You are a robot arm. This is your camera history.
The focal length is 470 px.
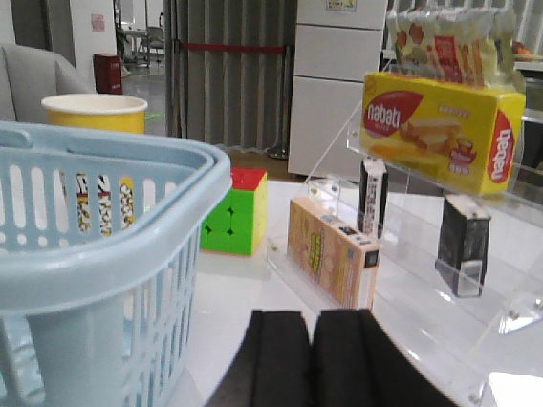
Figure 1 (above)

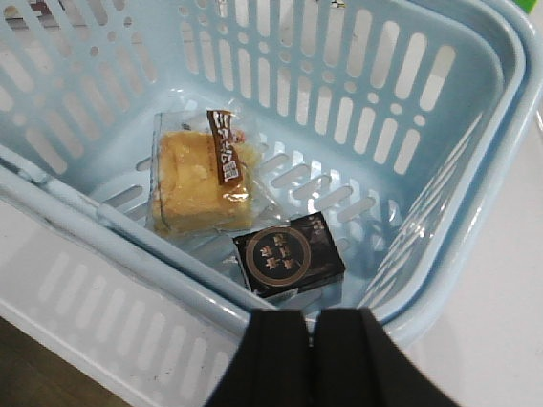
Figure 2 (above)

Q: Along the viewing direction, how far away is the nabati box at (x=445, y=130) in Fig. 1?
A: The image puts the nabati box at (x=445, y=130) in Fig. 1 at a depth of 469 mm.
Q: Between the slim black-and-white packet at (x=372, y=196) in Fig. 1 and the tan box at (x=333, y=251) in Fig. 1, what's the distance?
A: The distance from the slim black-and-white packet at (x=372, y=196) in Fig. 1 to the tan box at (x=333, y=251) in Fig. 1 is 71 mm.
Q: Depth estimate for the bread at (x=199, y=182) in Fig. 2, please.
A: The estimated depth of the bread at (x=199, y=182) in Fig. 2 from the camera is 357 mm.
